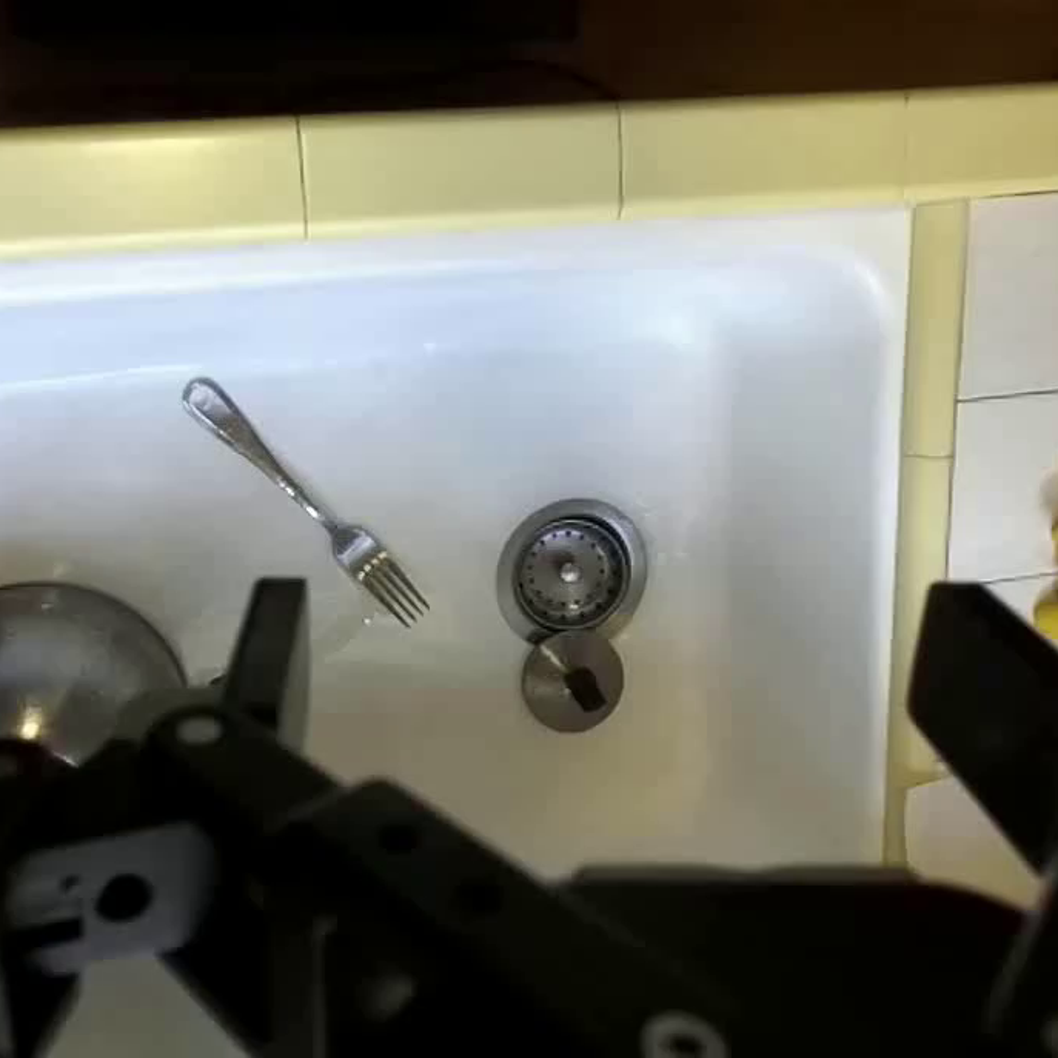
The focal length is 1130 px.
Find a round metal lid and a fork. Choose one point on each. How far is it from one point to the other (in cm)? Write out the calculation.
Round metal lid: at (555, 704), depth: about 80.6 cm
Fork: at (279, 482), depth: about 73.4 cm
Difference in the image plane: about 24.6 cm
Depth difference = 80.6 - 73.4 = 7.2 cm
Total distance = sqrt(difference in the image plane^2 + depth difference^2) = sqrt(24.6^2 + 7.2^2) = 25.6 cm
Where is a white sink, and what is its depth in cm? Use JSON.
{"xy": [804, 410], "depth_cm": 72.3}
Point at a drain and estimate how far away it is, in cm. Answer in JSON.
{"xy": [549, 565], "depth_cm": 79.2}
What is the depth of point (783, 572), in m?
0.770
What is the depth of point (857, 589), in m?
0.704
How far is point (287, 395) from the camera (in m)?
0.726
